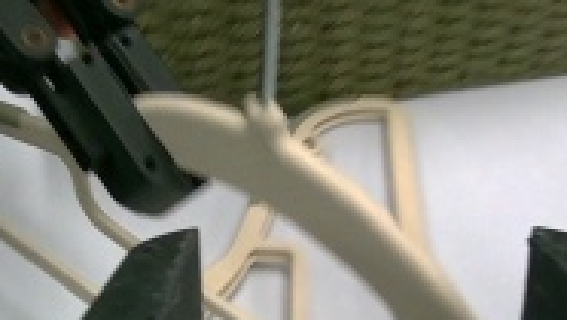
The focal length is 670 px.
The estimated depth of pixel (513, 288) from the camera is 31.2 cm.
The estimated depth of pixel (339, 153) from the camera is 38.7 cm.
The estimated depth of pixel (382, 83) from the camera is 41.9 cm.
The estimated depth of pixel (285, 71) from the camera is 39.2 cm.
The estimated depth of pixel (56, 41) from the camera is 14.9 cm.
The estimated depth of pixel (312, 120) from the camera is 39.7 cm.
